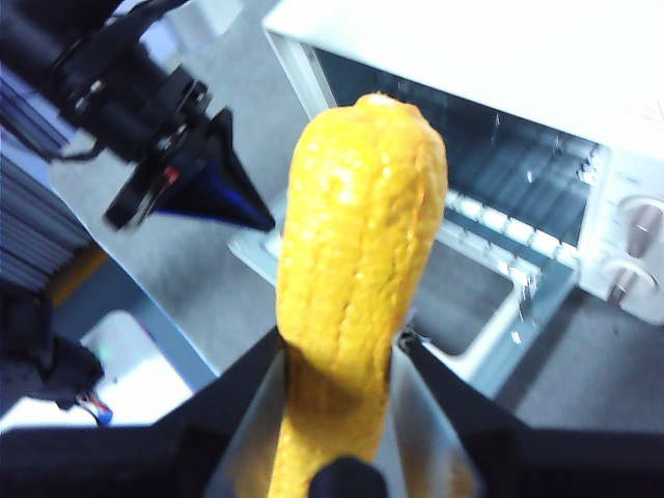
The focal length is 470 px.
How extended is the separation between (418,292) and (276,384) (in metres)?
0.38

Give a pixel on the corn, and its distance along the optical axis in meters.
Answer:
(358,260), 0.102 meters

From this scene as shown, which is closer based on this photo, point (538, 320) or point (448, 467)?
point (448, 467)

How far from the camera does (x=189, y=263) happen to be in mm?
566

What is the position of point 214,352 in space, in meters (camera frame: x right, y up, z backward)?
(-0.133, -0.111, -0.495)

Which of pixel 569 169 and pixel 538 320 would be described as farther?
pixel 569 169

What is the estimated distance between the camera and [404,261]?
0.10 metres

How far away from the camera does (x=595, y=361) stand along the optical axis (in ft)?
1.27

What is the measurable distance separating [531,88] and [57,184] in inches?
27.50

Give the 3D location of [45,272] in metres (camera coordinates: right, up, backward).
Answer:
(-0.956, -0.080, -1.523)

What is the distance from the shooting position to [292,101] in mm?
659

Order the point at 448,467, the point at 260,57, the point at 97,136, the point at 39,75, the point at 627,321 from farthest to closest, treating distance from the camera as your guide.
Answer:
the point at 260,57 → the point at 627,321 → the point at 97,136 → the point at 39,75 → the point at 448,467

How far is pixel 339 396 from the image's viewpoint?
11.5 centimetres

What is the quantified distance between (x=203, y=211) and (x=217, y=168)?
0.03 m

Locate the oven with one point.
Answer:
(498, 53)

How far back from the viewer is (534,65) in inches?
11.62

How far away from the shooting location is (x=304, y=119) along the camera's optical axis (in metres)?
0.63

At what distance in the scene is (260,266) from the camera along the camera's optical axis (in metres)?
0.53

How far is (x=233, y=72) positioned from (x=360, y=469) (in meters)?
0.73
